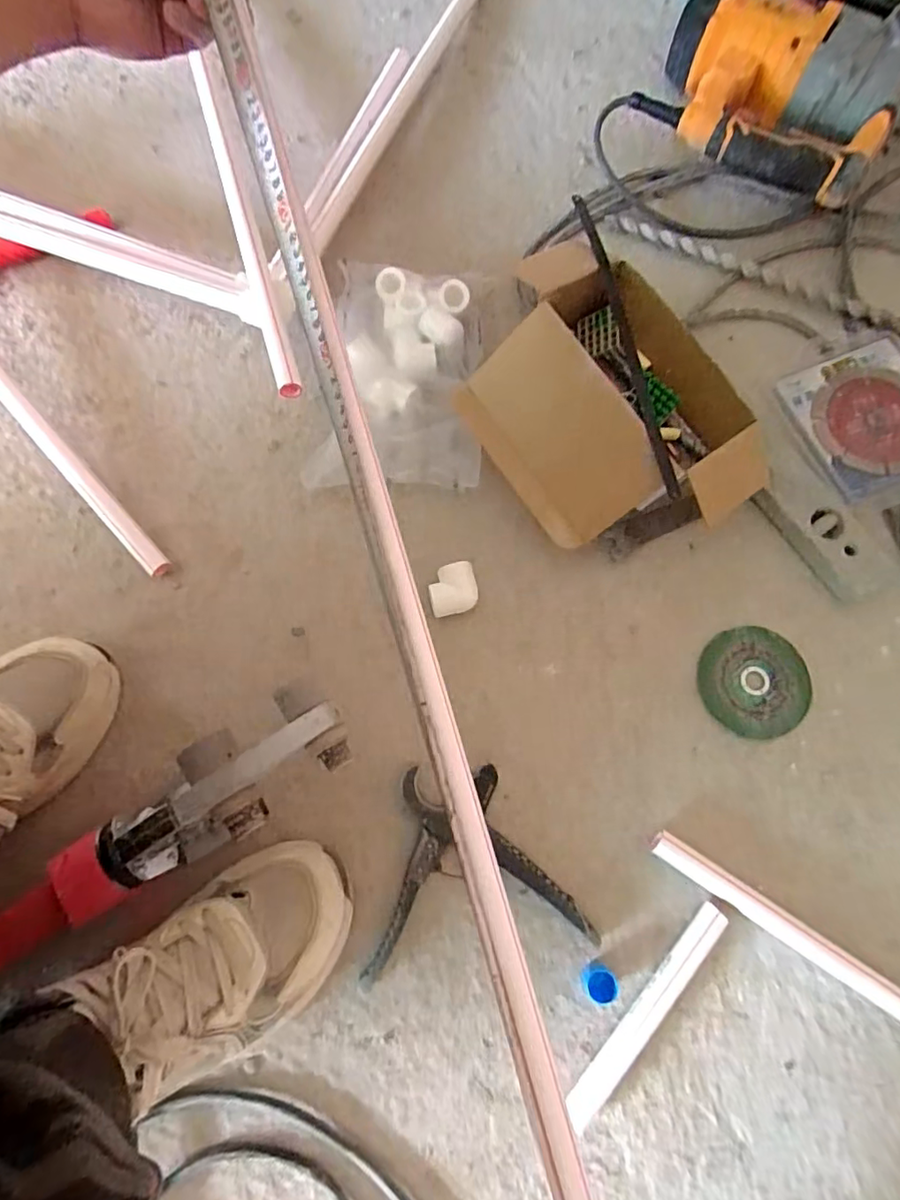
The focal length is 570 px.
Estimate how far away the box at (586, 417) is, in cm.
50.0
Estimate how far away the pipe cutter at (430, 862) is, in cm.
45.8
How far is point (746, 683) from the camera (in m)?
0.491
